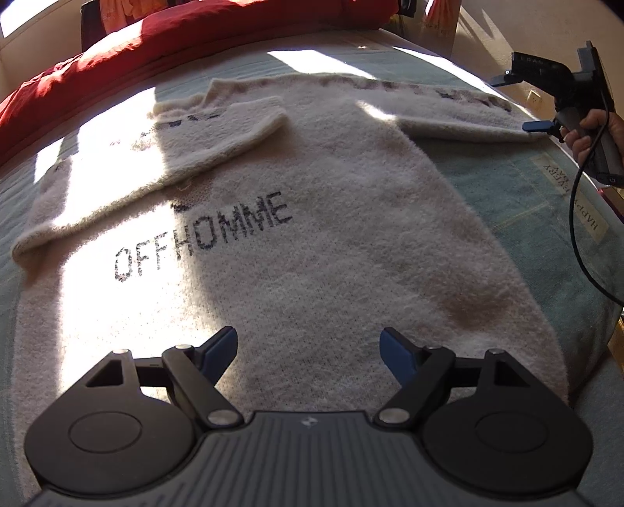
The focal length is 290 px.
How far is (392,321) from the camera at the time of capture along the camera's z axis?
17.8 cm

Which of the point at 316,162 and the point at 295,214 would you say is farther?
the point at 316,162

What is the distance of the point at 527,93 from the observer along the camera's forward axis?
1.031m

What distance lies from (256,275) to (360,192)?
0.110 meters

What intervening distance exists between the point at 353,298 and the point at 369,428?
0.440ft

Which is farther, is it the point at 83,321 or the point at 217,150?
the point at 217,150

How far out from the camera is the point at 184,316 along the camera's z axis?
18.3 centimetres

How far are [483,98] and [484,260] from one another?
0.386 metres

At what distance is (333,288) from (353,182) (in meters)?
0.102

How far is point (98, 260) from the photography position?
0.208 m

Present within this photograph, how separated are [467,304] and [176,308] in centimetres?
20.4

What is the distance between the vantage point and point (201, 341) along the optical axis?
17.5cm

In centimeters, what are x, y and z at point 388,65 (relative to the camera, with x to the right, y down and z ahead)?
(16.0, -40.0, 47.4)

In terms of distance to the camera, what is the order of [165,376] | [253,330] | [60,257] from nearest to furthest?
[165,376] → [253,330] → [60,257]

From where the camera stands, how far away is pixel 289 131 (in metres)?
0.290

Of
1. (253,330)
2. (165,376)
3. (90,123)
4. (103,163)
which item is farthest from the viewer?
(90,123)

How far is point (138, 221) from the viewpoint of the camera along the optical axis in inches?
9.07

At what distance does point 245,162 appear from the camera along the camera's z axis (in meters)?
0.263

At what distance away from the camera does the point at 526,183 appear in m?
0.279

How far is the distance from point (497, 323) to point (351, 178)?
0.170 metres

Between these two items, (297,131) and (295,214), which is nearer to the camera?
(295,214)

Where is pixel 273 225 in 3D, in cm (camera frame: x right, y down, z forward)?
(-2.8, -3.0, 22.4)

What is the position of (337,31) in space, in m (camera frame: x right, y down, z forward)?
(0.082, -0.675, 0.645)
